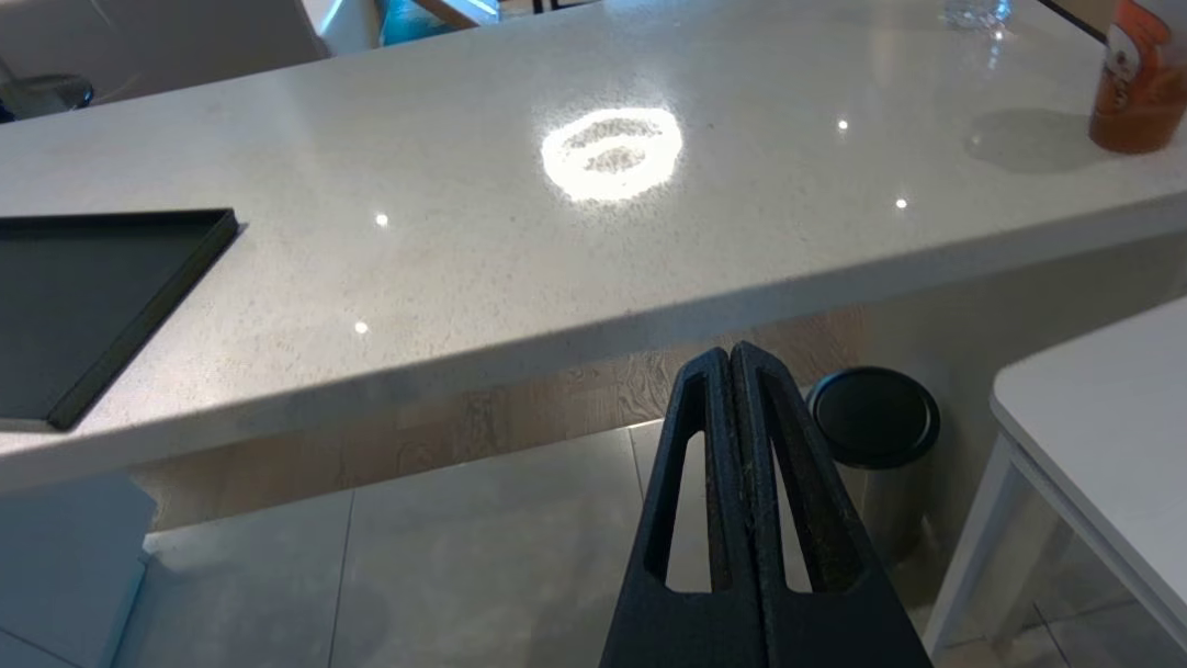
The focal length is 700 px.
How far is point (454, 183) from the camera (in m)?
0.589
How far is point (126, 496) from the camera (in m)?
1.200
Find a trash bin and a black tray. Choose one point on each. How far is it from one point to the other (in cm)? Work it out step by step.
Trash bin: at (873, 409), depth ≈ 101.9 cm
Black tray: at (83, 278), depth ≈ 56.0 cm
Difference in the image plane ≈ 78.7 cm
Depth difference = 101.9 − 56.0 = 45.9 cm
Distance = √(difference in the image plane² + depth difference²) = √(78.7² + 45.9²) = 91.1 cm
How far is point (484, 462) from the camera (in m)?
1.394
